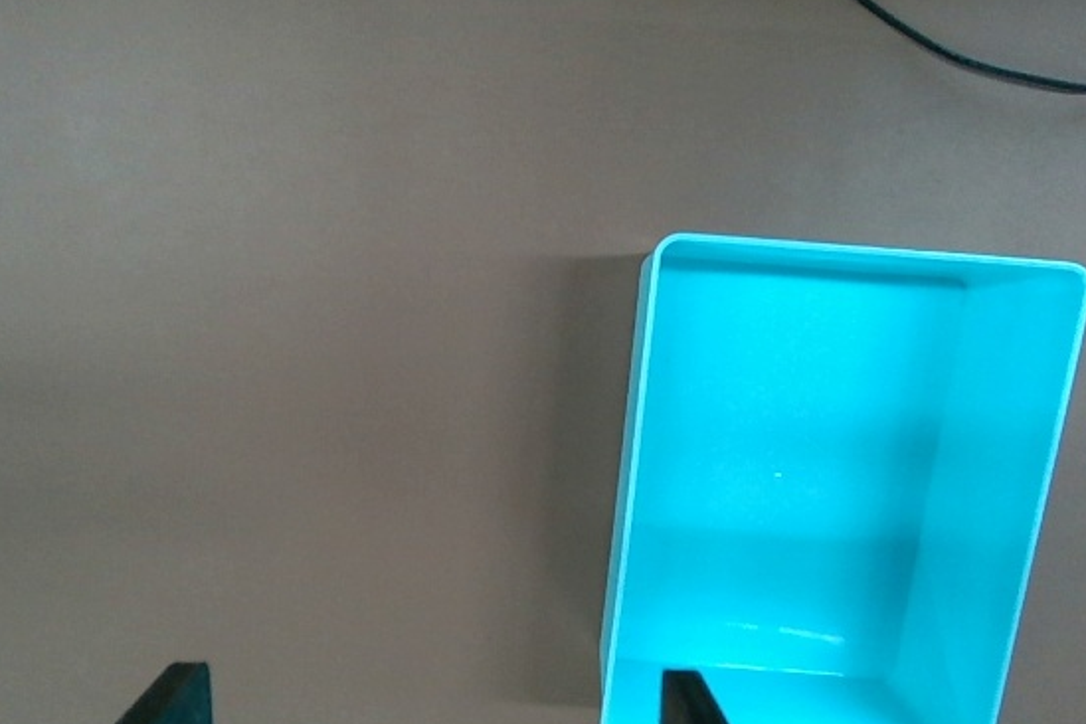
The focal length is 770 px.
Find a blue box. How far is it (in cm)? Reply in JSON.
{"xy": [847, 412], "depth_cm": 53.4}
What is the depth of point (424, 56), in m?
0.500
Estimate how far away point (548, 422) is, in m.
0.542
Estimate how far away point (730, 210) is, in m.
0.512
